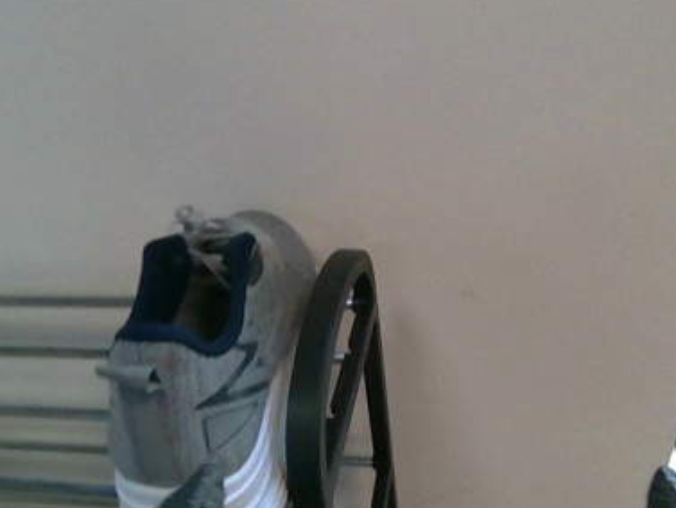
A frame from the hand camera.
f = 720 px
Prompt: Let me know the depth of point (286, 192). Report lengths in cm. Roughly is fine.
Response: about 50 cm

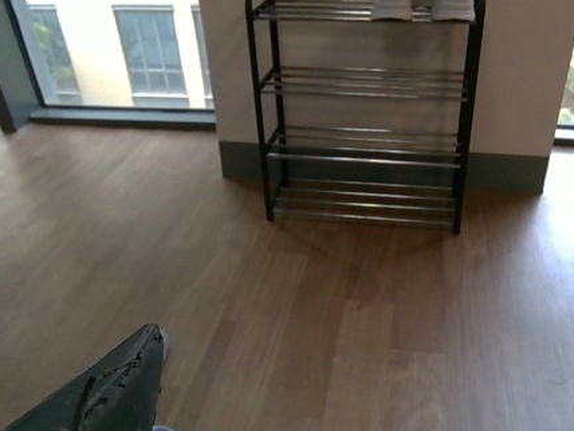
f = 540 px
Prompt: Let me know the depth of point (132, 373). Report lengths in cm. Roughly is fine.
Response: about 9 cm

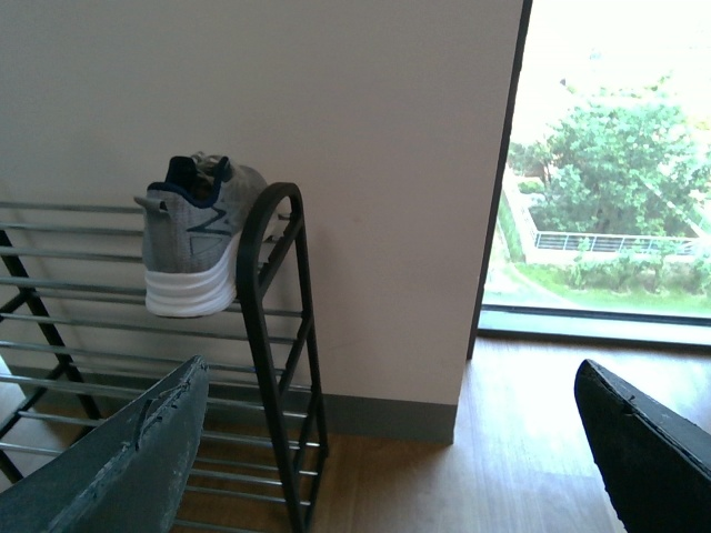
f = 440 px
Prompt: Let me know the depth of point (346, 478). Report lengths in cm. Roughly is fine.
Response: about 82 cm

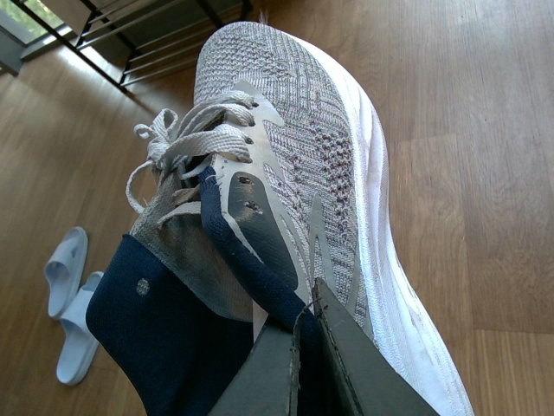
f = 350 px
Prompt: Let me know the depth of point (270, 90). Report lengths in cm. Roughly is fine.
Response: about 15 cm

